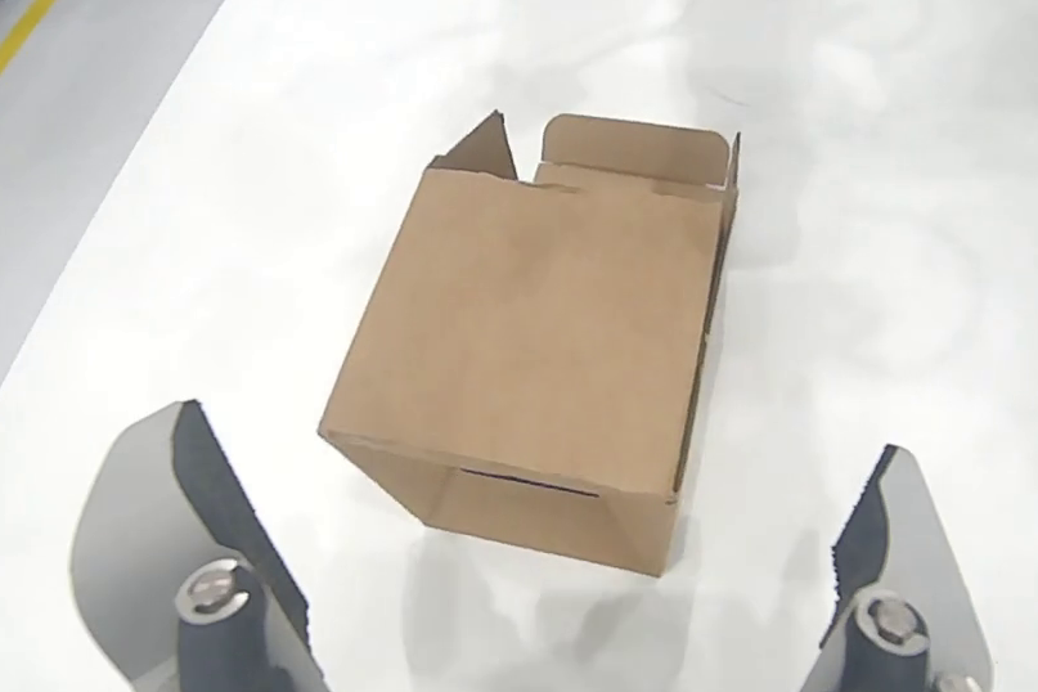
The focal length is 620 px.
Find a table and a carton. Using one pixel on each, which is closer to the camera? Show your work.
Table: at (938, 248), depth ≈ 23.3 cm
Carton: at (538, 336), depth ≈ 13.6 cm
Compare the depths: 13.6 < 23.3
Answer: carton
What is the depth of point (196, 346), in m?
0.247
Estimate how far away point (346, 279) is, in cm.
25.3
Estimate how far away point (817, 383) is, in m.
0.214
